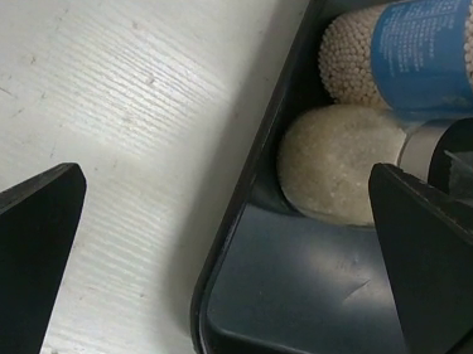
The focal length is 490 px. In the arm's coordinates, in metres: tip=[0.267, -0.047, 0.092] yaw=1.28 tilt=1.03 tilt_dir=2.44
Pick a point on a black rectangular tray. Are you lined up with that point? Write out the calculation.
Black rectangular tray: pixel (295, 320)
Going straight down, the gripper lands at: (129, 161)
Error right in the picture ≈ 0.095 m
Error up in the picture ≈ -0.091 m
Picture right, in the arm's axes = (cos(yaw), sin(yaw)) = (cos(1.28), sin(1.28)) = (0.287, 0.958)
Picture up, in the arm's axes = (-sin(yaw), cos(yaw)) = (-0.958, 0.287)
Move = error right * picture right + error up * picture up = 0.095 * (0.287, 0.958) + (-0.091) * (-0.958, 0.287) = (0.114, 0.065) m
Goal = tip + move = (0.267, -0.047) + (0.114, 0.065) = (0.381, 0.018) m
Distance to move = sqrt(0.114^2 + 0.065^2) = 0.131 m
Lined up (within 0.02 m)? 0.131 >= 0.02, so no
